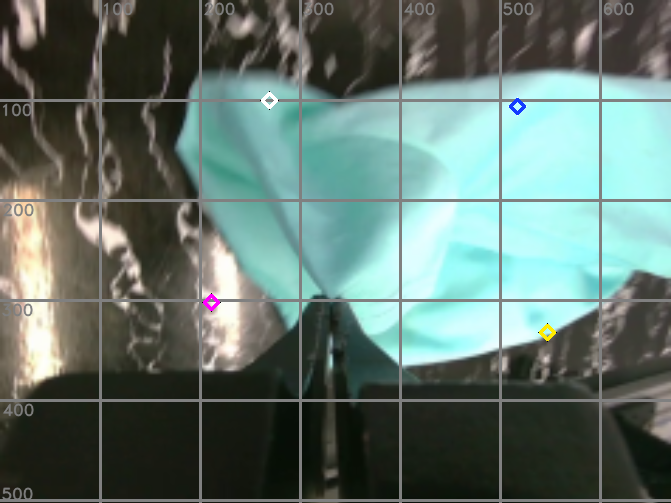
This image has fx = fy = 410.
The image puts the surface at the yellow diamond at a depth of 360 mm.
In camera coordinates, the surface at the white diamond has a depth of 219 mm.
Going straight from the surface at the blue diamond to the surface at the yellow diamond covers 196 mm.
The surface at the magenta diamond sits 272 mm from the camera.
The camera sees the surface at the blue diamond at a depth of 301 mm.
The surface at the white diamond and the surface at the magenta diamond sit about 135 mm from each other.
